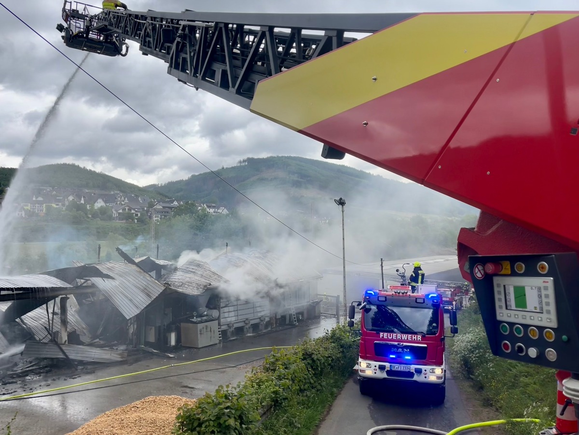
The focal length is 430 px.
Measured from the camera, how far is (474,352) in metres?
12.1

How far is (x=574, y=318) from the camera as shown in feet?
7.29

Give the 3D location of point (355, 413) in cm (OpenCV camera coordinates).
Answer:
(141, 420, 924)

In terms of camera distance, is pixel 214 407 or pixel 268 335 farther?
pixel 268 335

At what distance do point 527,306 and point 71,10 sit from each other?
11.1 meters

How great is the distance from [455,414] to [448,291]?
1097 centimetres

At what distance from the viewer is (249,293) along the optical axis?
2305 centimetres

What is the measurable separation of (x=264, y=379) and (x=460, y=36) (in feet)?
22.0

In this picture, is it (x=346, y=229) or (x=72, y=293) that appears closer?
(x=72, y=293)

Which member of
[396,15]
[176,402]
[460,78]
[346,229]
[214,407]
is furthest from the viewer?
[346,229]

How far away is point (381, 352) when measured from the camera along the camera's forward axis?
32.5 ft

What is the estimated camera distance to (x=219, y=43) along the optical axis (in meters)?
5.78

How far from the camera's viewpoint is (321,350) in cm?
1049

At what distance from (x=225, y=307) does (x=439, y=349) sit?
46.0 feet

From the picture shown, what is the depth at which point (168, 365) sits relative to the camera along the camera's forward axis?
1619 cm

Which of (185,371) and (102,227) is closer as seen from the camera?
(185,371)

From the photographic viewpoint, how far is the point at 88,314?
19.3 meters

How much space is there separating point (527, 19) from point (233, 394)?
5635mm

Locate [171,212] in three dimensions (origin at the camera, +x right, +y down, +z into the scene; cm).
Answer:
(-1584, -68, 5753)

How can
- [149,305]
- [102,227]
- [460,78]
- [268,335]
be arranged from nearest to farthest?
[460,78], [149,305], [268,335], [102,227]

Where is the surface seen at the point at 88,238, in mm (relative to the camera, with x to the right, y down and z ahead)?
(-23736, 2416, 50688)

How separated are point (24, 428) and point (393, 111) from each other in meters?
10.9

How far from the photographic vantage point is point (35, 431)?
9.34 metres
